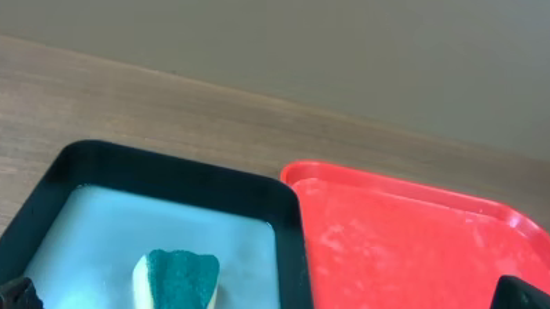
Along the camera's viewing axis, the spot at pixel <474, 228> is 48 cm out.
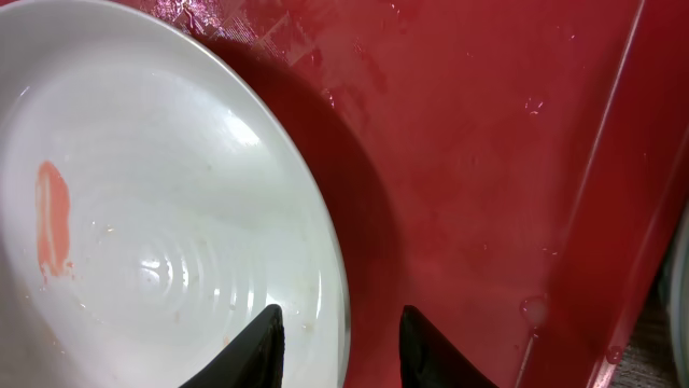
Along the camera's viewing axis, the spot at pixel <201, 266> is 13 cm out.
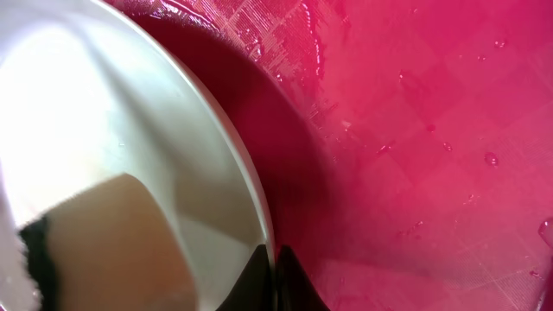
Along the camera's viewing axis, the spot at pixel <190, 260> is 12 cm out.
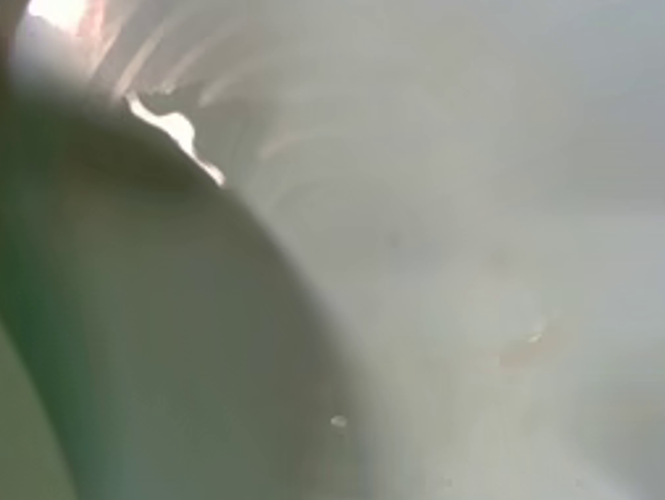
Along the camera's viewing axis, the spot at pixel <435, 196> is 14 cm out.
